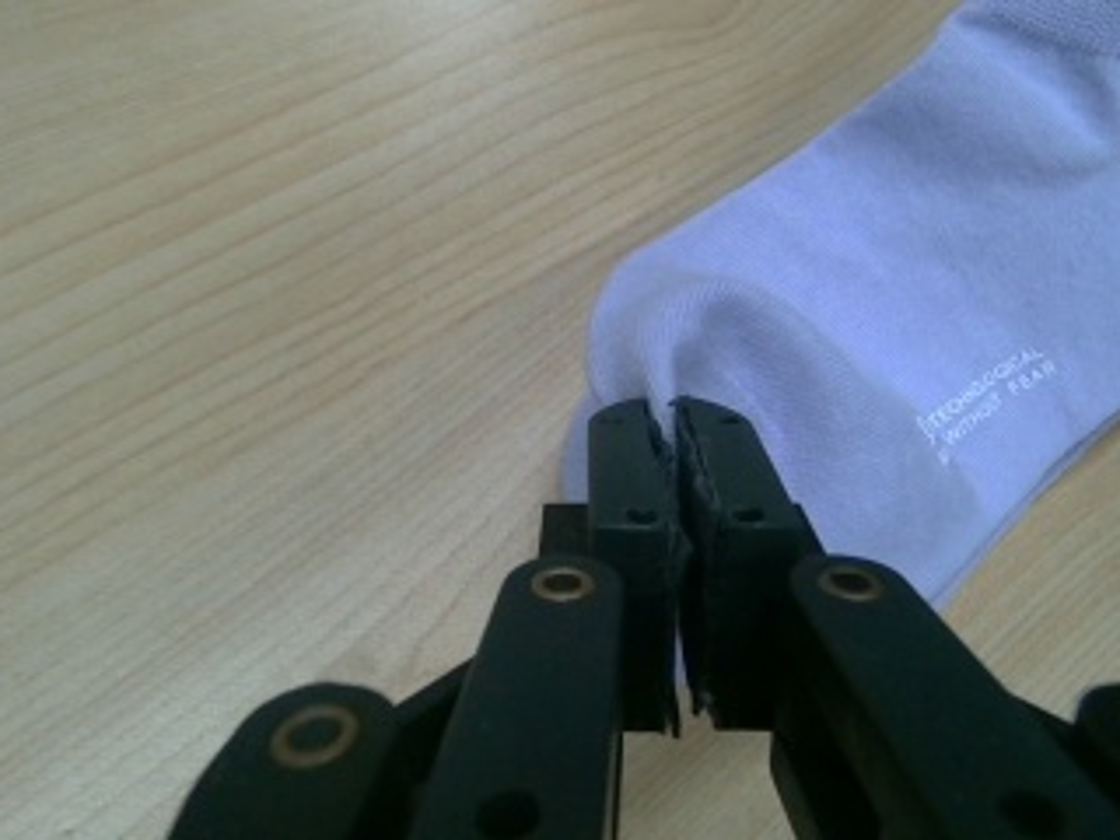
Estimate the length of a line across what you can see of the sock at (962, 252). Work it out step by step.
True size: about 9.0 cm
Edge pixels: (850, 112), (1104, 428)
Size in the image = sqrt((1104 - 850)^2 + (428 - 112)^2) = 405 px
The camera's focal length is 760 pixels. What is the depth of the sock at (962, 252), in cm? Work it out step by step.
Depth = focal length * true size / size in the image = 760 * 9.0 / 405 = 16.9 cm
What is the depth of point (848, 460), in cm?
13.1
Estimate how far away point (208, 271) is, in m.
0.169
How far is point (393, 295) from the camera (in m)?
0.172
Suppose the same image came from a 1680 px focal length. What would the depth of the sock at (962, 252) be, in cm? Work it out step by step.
Depth = focal length * true size / size in the image = 1680 * 9.0 / 405 = 37.3 cm
